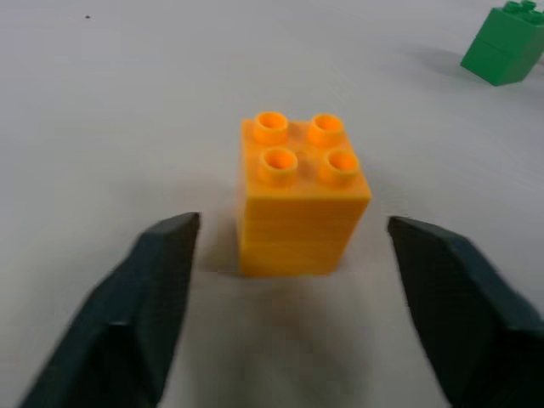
Input: Roughly how far is point (315, 244) from point (298, 360) in the actual scene in metres? A rough figure will do.
Output: 0.04 m.
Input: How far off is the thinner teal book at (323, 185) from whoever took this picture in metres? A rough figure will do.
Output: This photo doesn't show any thinner teal book.
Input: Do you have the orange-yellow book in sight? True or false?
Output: False.
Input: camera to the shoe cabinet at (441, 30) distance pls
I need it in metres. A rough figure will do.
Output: I can't spot any shoe cabinet.
Input: What is the depth value of the cube at (299, 200) in metres? A rough figure will do.
Output: 0.09 m.
